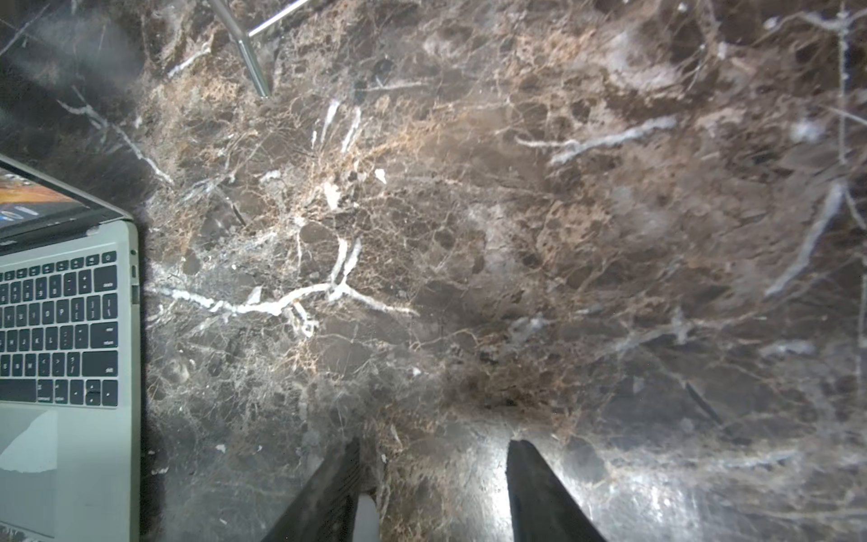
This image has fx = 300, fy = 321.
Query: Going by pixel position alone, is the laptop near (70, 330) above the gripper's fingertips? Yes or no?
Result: yes
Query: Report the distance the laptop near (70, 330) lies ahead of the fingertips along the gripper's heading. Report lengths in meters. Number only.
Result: 0.121
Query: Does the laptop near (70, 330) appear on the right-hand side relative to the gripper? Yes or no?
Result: no
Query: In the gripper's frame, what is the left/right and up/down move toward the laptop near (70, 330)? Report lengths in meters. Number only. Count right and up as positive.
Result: [-0.268, -0.044]
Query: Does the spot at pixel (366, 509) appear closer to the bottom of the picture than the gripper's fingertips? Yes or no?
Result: yes
